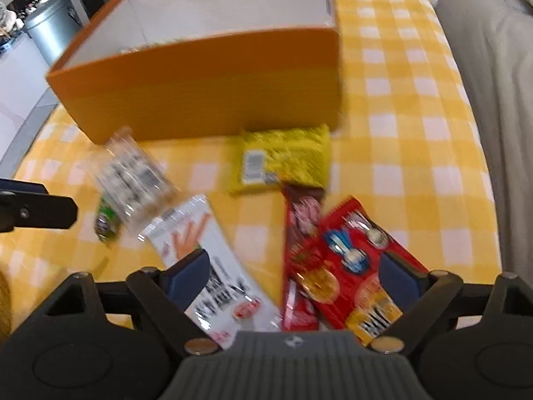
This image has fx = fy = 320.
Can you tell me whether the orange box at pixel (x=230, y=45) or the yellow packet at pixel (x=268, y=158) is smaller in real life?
The yellow packet
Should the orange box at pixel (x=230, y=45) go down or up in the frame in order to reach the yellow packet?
Down
